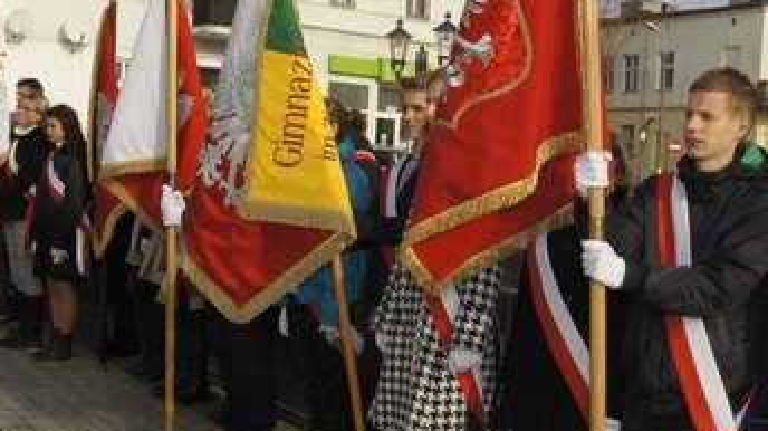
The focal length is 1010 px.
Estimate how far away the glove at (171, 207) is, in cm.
472.0
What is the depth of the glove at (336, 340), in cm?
415.0
